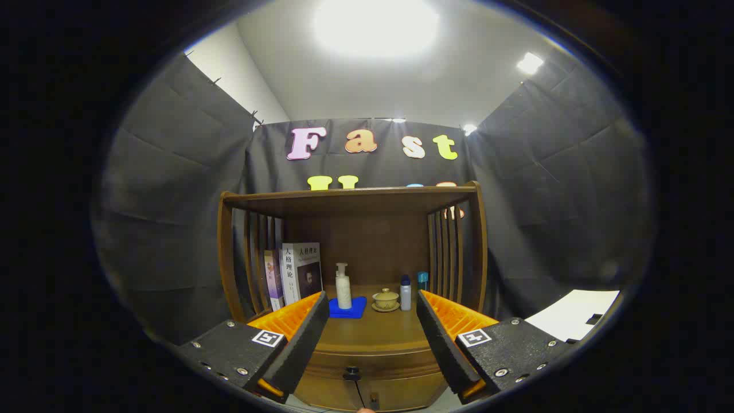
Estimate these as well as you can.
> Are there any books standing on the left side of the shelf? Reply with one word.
Yes
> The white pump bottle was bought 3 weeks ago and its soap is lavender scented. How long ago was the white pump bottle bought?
The white pump bottle was bought 3 weeks ago.
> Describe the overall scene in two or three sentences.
A wooden shelf unit holds books, a few bottles, a small lidded cup and a blue cloth-like item, with two gripper jaws reaching in from below. Dark fabric hangs around the shelf, and colorful letters are attached to it above. A bright light shines from the ceiling.
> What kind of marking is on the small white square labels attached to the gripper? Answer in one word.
Fiducial
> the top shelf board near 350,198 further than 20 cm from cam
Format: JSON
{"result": true}
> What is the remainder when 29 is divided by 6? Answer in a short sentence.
The remainder is 5.
